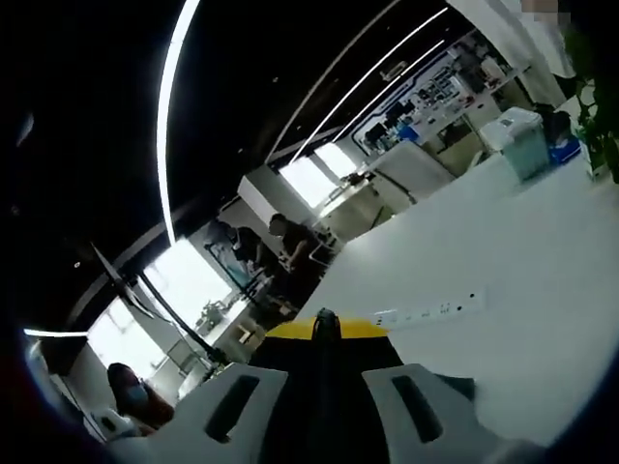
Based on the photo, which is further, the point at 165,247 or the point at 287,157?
the point at 287,157

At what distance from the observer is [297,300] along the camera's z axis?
225.8 cm

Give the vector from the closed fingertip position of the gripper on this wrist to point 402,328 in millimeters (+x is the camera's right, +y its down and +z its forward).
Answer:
(159, 162, 237)

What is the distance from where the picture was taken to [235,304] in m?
2.73

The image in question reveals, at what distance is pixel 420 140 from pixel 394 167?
5.605 feet

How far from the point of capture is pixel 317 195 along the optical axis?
523.5cm

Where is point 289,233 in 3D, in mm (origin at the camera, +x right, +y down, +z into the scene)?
(-377, 106, 2438)

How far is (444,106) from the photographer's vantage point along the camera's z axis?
214.3cm

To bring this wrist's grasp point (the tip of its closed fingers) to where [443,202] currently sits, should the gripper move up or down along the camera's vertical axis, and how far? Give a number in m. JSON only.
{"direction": "up", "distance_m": 0.137}

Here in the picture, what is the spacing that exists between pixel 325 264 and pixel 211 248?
121.1 cm

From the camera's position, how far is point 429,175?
0.91 meters

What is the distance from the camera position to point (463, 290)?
312 mm

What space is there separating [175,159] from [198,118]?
2.424ft

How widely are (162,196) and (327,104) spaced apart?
158.98 inches

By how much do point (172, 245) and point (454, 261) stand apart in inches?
187.93

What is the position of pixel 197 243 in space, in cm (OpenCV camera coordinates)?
(-281.6, 42.4, 405.3)

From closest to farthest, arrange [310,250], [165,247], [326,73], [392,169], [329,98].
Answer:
[392,169]
[310,250]
[326,73]
[165,247]
[329,98]

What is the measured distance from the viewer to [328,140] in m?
5.51

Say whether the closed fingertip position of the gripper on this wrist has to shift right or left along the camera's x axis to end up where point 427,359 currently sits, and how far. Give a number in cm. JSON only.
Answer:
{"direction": "right", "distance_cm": 16.7}

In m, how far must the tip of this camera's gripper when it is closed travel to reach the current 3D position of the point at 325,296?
0.72

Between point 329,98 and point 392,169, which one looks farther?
point 329,98

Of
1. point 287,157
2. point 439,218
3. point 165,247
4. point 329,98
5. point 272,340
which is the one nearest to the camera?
point 272,340

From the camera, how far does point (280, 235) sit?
251.8cm

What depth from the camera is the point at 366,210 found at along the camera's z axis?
3.55m

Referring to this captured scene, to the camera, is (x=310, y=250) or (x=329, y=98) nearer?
(x=310, y=250)

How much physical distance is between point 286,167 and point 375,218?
9.254 feet

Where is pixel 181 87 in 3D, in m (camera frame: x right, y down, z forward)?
(-1.506, -1.479, 1.432)
